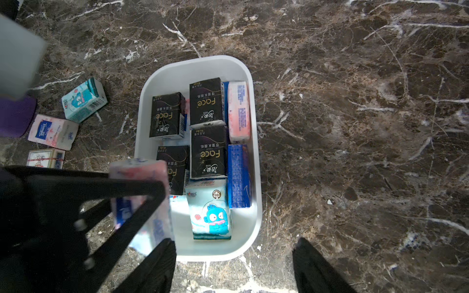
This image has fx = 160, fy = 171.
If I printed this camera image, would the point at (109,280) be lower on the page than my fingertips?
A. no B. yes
B
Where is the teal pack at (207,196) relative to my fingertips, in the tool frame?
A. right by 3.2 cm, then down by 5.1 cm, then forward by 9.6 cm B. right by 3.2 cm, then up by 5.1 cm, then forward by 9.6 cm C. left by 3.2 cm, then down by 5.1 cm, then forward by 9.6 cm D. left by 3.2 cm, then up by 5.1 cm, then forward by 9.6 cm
C
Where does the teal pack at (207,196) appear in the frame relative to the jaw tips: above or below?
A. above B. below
A
